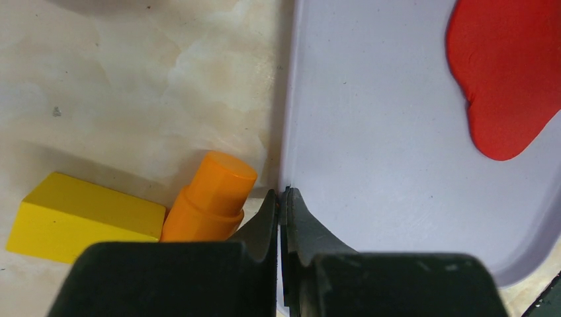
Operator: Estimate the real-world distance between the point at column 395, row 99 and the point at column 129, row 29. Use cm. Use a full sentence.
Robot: The straight-line distance between the point at column 395, row 99 and the point at column 129, row 29 is 12.6 cm.
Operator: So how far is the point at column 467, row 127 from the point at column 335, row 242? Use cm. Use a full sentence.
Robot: As the crow flies, the point at column 467, row 127 to the point at column 335, row 242 is 13.1 cm.
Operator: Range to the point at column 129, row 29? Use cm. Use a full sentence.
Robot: The distance from the camera to the point at column 129, row 29 is 11.1 cm.
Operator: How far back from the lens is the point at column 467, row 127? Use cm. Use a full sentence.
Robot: The distance between the camera and the point at column 467, row 127 comes out to 16.6 cm.
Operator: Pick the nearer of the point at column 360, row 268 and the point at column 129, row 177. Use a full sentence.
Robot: Depth-wise, of the point at column 360, row 268 and the point at column 129, row 177, the nearer is the point at column 360, row 268.
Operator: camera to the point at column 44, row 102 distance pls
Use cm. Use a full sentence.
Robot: In camera coordinates, the point at column 44, row 102 has a depth of 11.3 cm.
